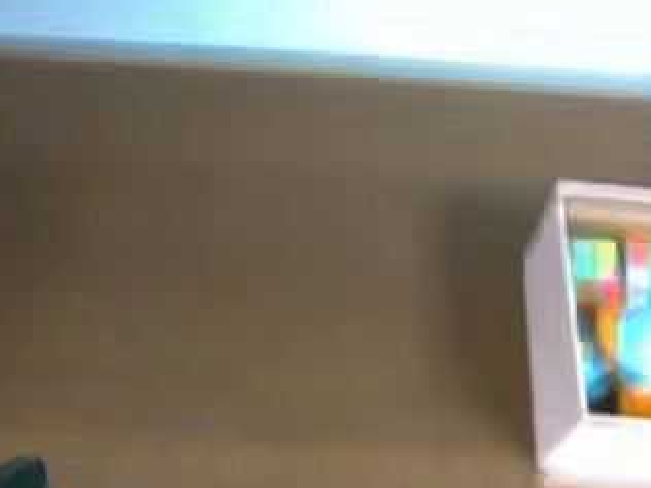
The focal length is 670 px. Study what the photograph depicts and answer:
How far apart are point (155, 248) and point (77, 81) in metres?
0.230

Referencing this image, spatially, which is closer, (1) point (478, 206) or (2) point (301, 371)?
(2) point (301, 371)

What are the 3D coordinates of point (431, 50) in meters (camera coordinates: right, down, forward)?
(0.115, -0.207, 0.712)

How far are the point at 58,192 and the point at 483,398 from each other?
1.340ft

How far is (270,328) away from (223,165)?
7.02 inches

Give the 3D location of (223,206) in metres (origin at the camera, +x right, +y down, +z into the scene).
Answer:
(-0.089, -0.033, 0.608)

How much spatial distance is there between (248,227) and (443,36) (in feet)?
0.971

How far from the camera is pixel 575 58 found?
70.6cm

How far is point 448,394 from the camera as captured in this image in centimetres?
50.5

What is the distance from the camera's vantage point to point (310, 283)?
22.15 inches

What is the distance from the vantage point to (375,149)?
650 mm

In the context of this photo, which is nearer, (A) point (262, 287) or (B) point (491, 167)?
(A) point (262, 287)

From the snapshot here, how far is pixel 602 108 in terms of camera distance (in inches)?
27.05

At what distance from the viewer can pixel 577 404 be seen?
0.400m

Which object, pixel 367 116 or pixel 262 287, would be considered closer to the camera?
pixel 262 287

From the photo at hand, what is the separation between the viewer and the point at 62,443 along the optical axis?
0.485 m

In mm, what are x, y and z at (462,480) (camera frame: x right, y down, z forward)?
(98, 169, 468)

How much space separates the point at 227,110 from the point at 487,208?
0.899 feet

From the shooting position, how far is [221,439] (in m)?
0.486

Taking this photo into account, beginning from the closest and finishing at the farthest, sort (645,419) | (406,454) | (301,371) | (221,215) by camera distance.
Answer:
1. (645,419)
2. (406,454)
3. (301,371)
4. (221,215)

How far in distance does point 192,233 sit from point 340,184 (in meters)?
0.141

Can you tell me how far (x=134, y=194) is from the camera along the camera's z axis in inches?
24.22

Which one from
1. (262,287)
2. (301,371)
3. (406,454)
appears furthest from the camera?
(262,287)
